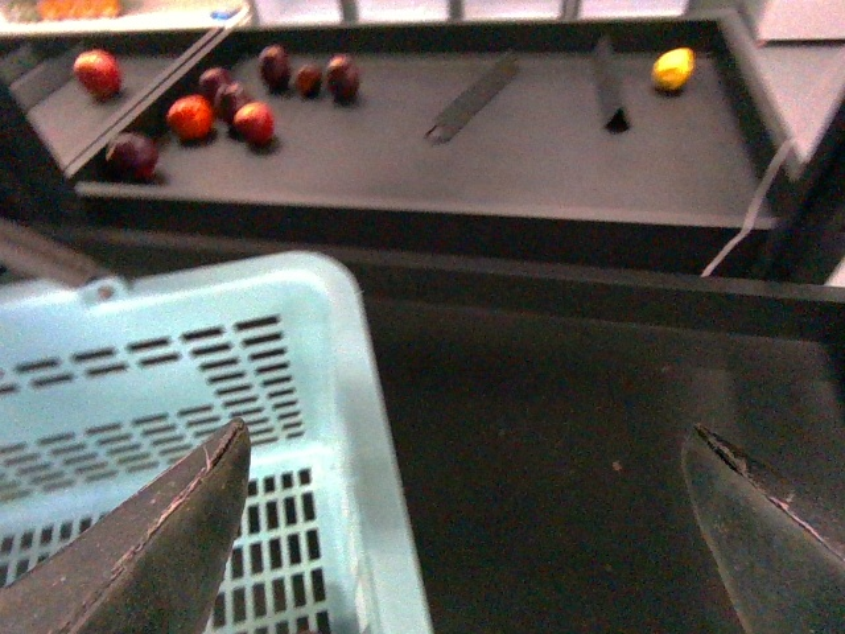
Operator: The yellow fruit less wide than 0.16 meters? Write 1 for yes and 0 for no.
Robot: 1
